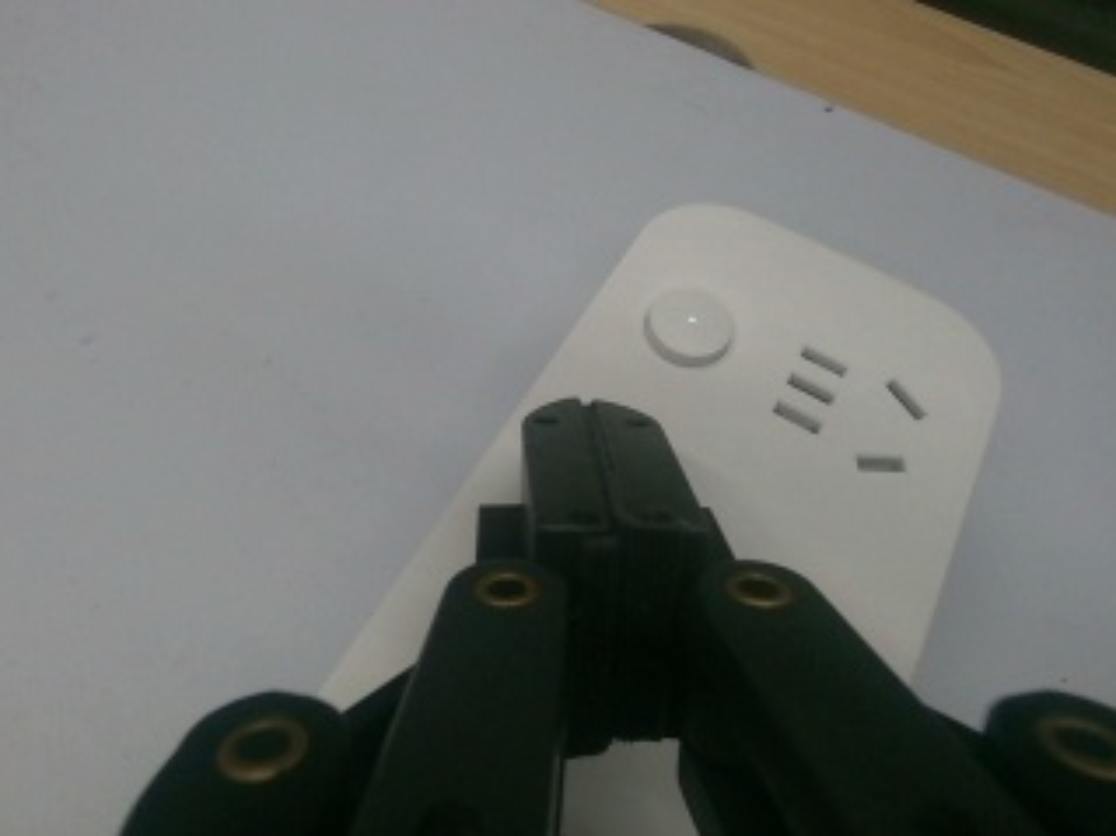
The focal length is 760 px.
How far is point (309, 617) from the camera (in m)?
0.130
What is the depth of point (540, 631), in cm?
6.4
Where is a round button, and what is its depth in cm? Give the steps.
Position in the image: (687, 323)
Edges: (645, 328), (732, 328)
Size in pixels = 732 − 645 = 87 px
True size ≈ 1.5 cm
Distance from the camera = focal length × true size / size in pixels = 760 × 1.5 / 87 = 13.1 cm
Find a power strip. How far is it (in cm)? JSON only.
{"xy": [813, 376], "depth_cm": 12.6}
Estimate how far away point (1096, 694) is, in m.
0.134
